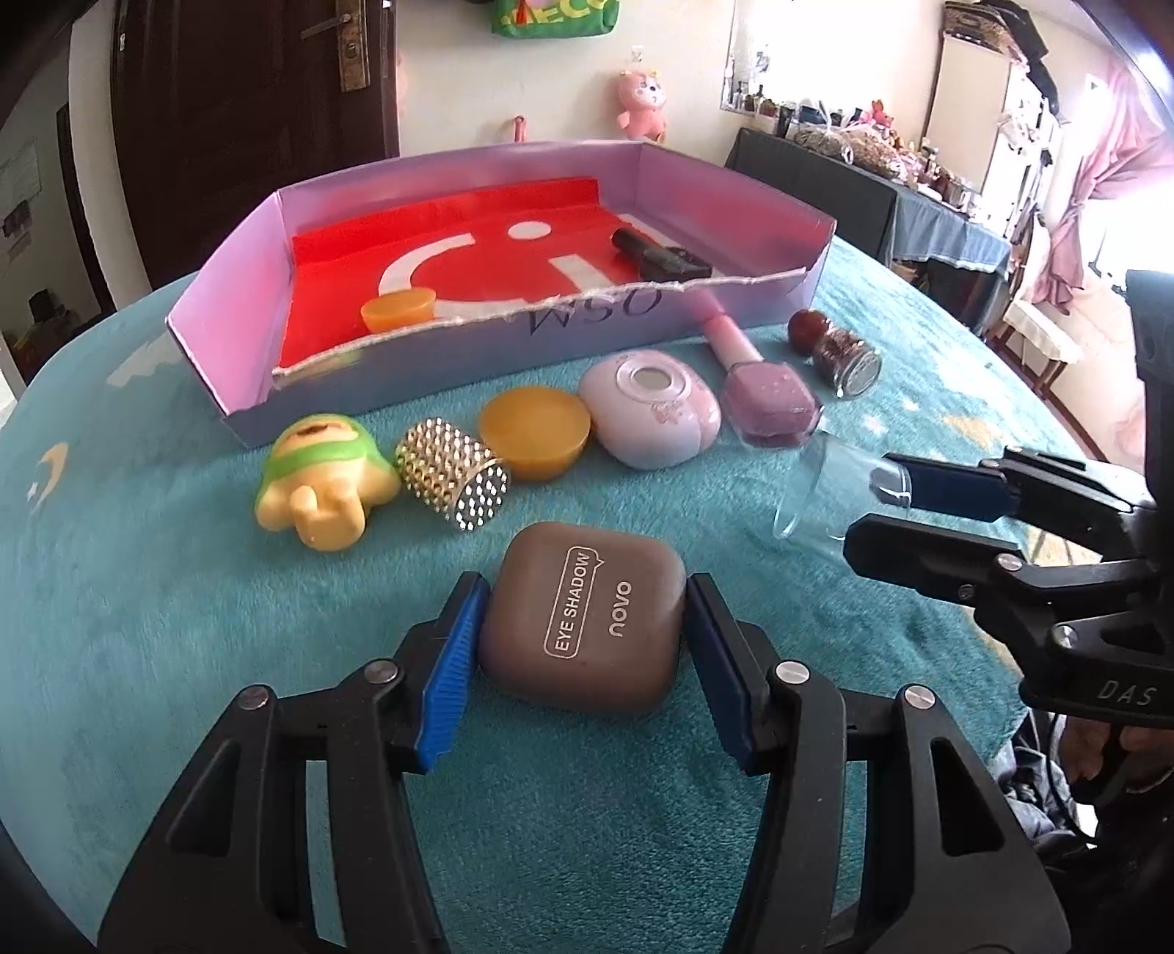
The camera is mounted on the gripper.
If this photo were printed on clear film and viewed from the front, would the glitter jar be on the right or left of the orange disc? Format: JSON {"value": "right"}
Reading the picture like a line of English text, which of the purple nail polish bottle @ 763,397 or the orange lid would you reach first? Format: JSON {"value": "the orange lid"}
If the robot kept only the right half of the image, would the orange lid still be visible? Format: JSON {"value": "no"}
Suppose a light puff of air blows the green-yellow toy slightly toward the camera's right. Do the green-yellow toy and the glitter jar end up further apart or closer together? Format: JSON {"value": "closer together"}
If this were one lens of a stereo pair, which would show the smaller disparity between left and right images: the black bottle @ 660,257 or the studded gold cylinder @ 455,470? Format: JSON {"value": "the black bottle"}
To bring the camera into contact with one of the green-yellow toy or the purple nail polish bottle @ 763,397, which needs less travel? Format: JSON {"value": "the green-yellow toy"}
